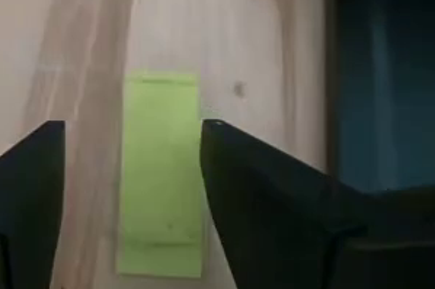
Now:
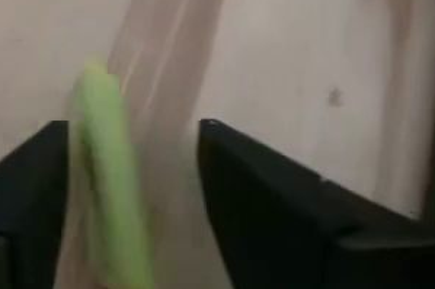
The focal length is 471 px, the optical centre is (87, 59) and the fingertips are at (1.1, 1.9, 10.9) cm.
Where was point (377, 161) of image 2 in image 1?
[282, 143]
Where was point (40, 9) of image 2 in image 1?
out of view
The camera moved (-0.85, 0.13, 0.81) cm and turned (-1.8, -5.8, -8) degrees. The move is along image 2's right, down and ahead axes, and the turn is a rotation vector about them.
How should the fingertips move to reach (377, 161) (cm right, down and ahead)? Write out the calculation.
In image 1: (282, 143)
Lens distortion: small
Without the rotation = (282, 143) rotated by (1.8, 5.8, 8) degrees = (325, 162)
Parallax in x = 325 - 377 = -52 px
Pixels from centre = 325 - 87 = 238 px
Depth = (focal length × move right - pixels from centre × move ahead) / parallax = (471 × (-0.85) - 238 × 0.81) / (-52) = (-400.35 - 192.78) / (-52) = -593.13 / (-52) = 11.4 cm
Right of the camera = (x - centre x) × depth / focal length = (377 - 87) × 11.4 / 471 = 7.0 cm
Down from the camera = (y - centre y) × depth / focal length = (161 - 59) × 11.4 / 471 = 2.5 cm
Offset = (right, down, depth) - fingertips = (7.0, 2.5, 11.4) - (1.1, 1.9, 10.9) = (5.9, 0.6, 0.5) cm
Between the fingers? no
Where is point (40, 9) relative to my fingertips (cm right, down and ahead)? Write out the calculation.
In image 1: out of view, so can't triangulate
Depth ≈ 13.0 cm
Right of the camera = (x - centre x) × depth / focal length = (40 - 87) × 13.0 / 471 = -1.3 cm
Down from the camera = (y - centre y) × depth / focal length = (9 - 59) × 13.0 / 471 = -1.4 cm
Offset = (right, down, depth) - fingertips = (-1.3, -1.4, 13.0) - (1.1, 1.9, 10.9) = (-2.4, -3.3, 2.1) cm
Between the fingers? no
